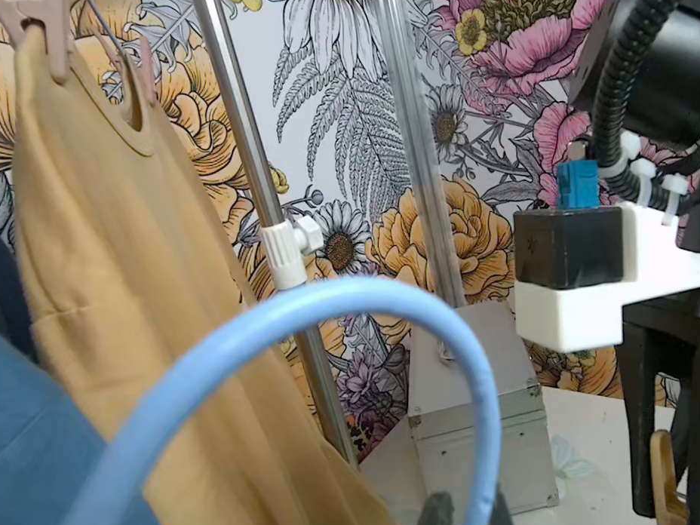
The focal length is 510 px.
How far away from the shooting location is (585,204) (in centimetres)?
16.6

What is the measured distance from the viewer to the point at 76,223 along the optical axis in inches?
6.72

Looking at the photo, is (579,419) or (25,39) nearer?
(25,39)

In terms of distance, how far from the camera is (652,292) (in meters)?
0.161

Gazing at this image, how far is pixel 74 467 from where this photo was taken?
14.3cm

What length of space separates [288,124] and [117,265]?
1.867 feet

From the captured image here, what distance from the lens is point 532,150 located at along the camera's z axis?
2.432 feet

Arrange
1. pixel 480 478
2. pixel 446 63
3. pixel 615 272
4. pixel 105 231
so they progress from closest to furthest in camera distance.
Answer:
pixel 480 478 < pixel 615 272 < pixel 105 231 < pixel 446 63

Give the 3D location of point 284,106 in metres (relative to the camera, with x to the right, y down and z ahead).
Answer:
(-0.079, -0.198, 0.717)

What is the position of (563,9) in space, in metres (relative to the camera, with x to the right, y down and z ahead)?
(0.291, -0.325, 0.633)

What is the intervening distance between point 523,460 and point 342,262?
37.0cm

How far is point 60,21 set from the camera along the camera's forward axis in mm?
212

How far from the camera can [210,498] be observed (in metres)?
0.179

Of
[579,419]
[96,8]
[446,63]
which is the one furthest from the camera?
[446,63]

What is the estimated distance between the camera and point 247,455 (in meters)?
0.275

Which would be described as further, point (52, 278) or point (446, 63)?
point (446, 63)

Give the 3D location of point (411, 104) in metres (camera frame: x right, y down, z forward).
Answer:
(0.109, -0.253, 0.854)

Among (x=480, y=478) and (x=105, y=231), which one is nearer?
(x=480, y=478)

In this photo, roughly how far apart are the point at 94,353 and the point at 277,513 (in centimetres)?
16.0

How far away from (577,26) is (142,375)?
2.209 ft

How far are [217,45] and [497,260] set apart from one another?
0.602 m

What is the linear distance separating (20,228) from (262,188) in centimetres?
26.3

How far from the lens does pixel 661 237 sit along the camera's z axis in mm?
161
